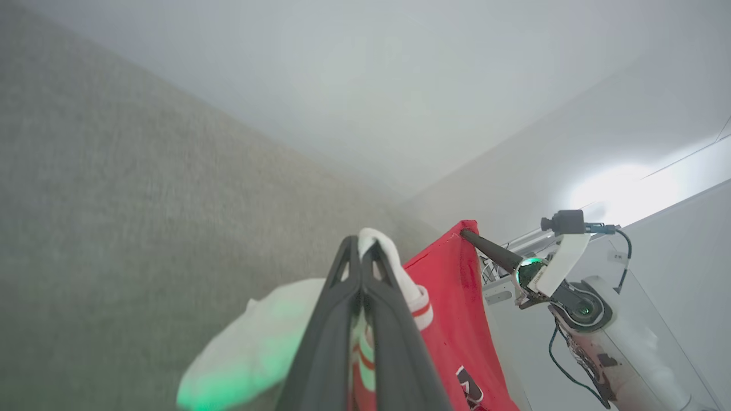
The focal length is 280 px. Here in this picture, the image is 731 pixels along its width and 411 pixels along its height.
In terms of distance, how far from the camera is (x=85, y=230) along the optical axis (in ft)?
0.465

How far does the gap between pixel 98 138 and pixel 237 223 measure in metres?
0.105

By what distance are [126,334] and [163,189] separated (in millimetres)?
96

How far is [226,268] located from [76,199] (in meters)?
0.090

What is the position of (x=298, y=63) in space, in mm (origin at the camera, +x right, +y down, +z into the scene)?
(-92, -183, 385)

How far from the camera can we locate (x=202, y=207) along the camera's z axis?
0.205 metres

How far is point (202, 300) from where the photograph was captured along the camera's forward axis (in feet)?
0.546

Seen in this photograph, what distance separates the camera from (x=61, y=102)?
0.171 meters

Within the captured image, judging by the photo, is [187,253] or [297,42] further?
[297,42]

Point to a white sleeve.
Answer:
(400, 274)

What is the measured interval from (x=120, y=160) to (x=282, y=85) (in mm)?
265

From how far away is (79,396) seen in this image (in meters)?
0.107

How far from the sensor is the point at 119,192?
0.546 ft

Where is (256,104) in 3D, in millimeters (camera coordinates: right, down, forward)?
(-161, -135, 414)

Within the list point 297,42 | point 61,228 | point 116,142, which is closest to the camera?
point 61,228

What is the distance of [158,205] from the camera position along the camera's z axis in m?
0.181

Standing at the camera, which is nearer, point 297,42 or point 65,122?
point 65,122

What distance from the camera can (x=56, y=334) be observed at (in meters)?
0.112
